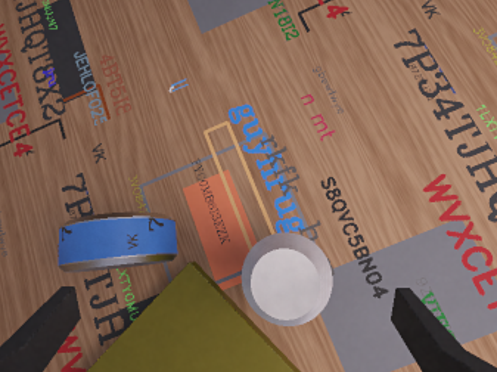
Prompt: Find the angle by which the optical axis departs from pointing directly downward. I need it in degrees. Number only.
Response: 14

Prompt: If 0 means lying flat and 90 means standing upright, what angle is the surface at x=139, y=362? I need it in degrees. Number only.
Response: 0

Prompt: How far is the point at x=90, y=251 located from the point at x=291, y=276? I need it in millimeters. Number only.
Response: 139

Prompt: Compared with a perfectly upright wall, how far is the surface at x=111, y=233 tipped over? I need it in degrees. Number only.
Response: 70

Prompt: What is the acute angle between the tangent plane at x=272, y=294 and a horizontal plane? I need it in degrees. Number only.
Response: 0

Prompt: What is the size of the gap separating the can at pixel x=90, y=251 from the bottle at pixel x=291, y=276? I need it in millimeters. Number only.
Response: 60

